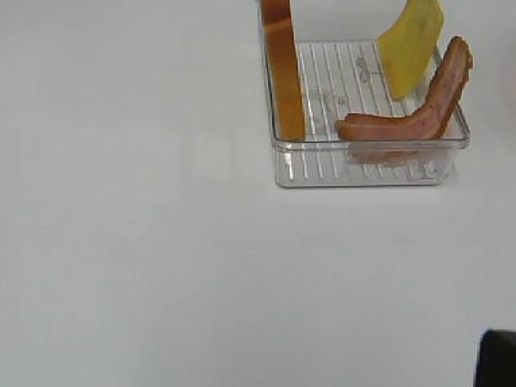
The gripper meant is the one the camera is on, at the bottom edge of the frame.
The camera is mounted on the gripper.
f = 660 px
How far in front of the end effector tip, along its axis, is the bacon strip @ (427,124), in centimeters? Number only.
37.8
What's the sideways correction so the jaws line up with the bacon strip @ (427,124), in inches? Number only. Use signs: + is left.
-6.2
